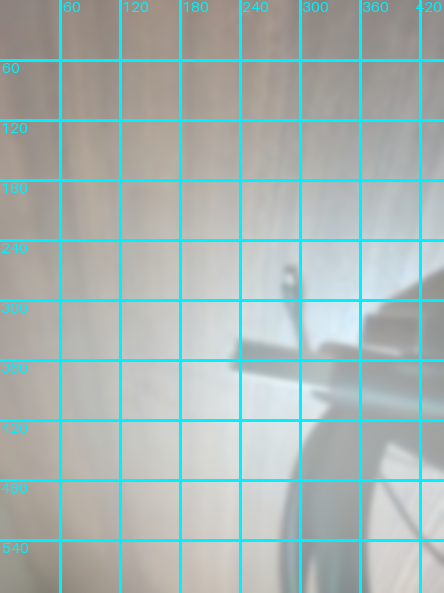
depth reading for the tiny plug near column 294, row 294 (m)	0.32
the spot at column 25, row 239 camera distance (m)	0.44
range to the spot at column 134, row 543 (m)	0.58
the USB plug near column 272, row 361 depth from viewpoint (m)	0.08
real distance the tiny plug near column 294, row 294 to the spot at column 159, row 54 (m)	0.15
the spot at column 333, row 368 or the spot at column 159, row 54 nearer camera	spot at column 333, row 368
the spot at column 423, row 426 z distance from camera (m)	0.07
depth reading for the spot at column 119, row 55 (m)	0.32
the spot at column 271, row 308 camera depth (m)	0.34
